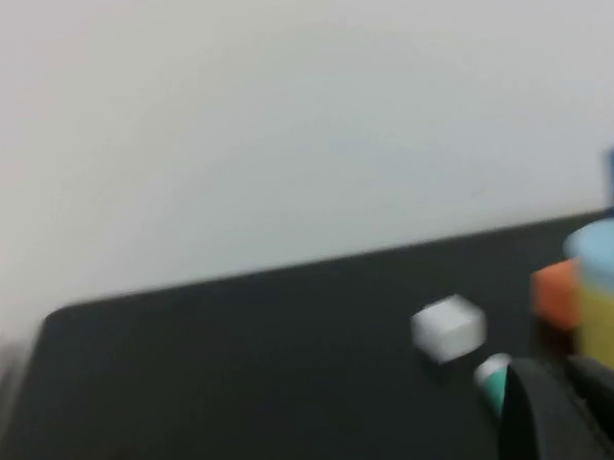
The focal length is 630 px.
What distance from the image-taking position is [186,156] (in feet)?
1.998

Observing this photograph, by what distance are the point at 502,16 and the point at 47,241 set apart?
19.33 inches

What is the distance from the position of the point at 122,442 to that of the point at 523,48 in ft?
1.696

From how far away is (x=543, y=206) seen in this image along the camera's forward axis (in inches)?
28.13

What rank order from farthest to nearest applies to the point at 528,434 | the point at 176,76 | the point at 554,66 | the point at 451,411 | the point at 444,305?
the point at 554,66 > the point at 176,76 > the point at 444,305 > the point at 451,411 > the point at 528,434

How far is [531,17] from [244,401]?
46.2 centimetres

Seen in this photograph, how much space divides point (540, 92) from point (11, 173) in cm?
52.4

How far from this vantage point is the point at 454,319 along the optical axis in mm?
478

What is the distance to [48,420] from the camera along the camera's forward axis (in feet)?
1.497

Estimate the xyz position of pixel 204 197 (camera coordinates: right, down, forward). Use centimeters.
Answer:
(-10.1, -3.2, 62.9)

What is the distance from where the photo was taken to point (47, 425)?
450mm

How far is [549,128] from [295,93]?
280mm

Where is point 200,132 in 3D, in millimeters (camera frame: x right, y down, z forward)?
(-101, -93, 603)

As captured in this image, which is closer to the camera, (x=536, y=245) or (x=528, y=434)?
(x=528, y=434)

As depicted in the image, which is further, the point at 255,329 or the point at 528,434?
the point at 255,329

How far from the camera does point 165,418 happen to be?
17.43 inches

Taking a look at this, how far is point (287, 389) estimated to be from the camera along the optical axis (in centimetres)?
45.8

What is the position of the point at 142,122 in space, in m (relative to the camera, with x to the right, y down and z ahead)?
(-0.151, -0.099, 0.588)

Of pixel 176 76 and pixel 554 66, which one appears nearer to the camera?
pixel 176 76

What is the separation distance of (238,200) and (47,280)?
202 millimetres

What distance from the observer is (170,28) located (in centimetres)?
56.2

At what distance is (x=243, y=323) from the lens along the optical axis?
55.3cm

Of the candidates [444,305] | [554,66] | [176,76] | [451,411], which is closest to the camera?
[451,411]
